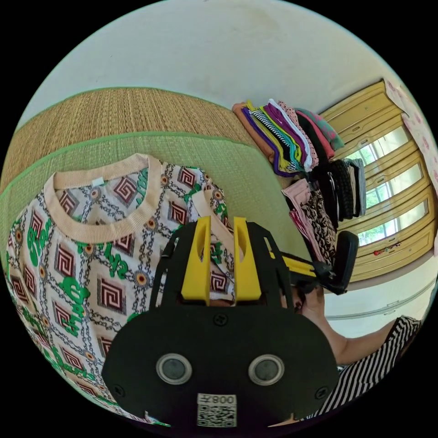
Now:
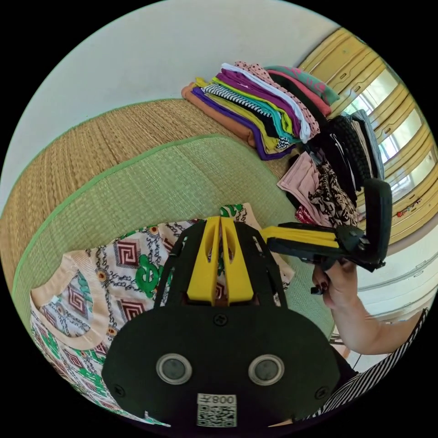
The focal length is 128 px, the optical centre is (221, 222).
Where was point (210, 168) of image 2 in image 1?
[245, 161]
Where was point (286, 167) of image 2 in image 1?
[289, 184]
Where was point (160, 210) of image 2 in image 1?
[218, 167]
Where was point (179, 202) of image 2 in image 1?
[228, 169]
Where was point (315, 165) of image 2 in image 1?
[309, 189]
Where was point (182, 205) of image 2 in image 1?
[230, 172]
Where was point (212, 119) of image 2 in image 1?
[249, 134]
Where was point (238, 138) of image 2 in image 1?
[262, 153]
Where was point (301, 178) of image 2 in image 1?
[298, 193]
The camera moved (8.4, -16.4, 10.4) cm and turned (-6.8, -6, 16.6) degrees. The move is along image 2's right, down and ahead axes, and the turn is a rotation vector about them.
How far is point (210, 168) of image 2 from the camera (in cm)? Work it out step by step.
In image 1: (245, 161)
Lens distortion: too large to triangulate
Depth by eye ~ 29.7 cm
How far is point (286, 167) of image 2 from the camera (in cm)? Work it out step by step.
In image 1: (289, 184)
Lens distortion: too large to triangulate
Depth by eye ~ 50.7 cm
